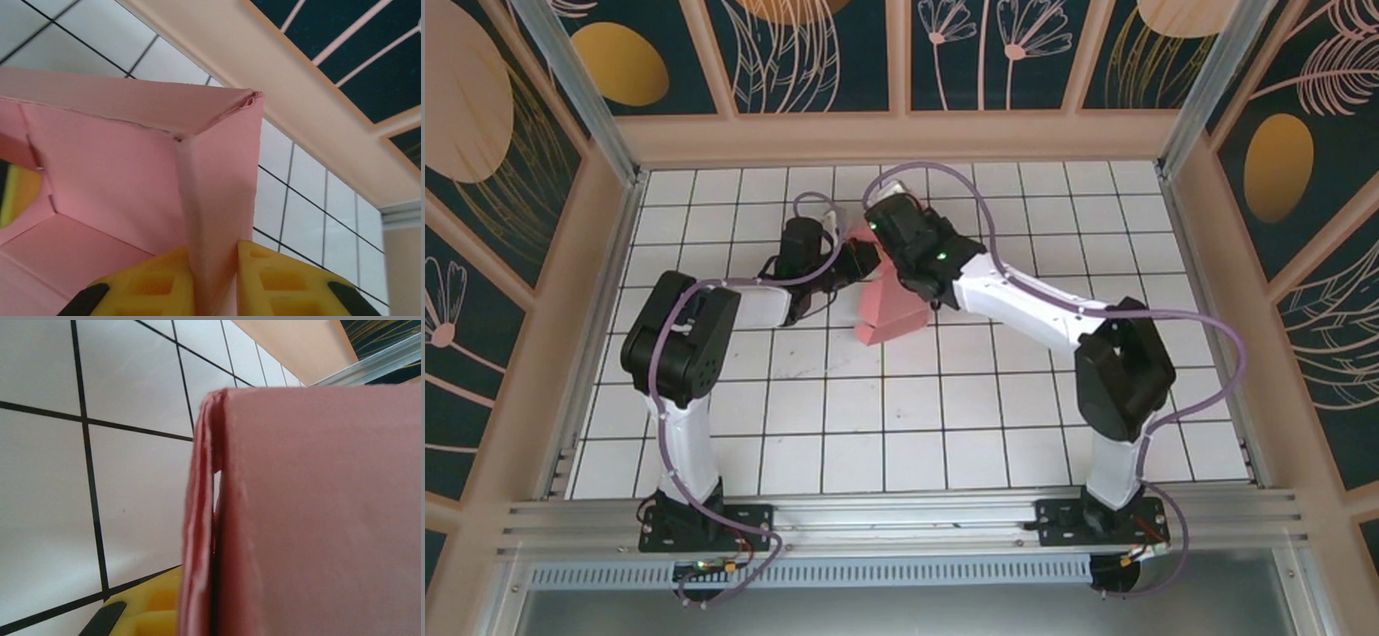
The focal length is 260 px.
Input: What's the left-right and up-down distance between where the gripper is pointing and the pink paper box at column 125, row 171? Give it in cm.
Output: 4.6 to the left / 0.8 up
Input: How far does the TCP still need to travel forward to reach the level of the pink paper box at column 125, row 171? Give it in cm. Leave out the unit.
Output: 4.8
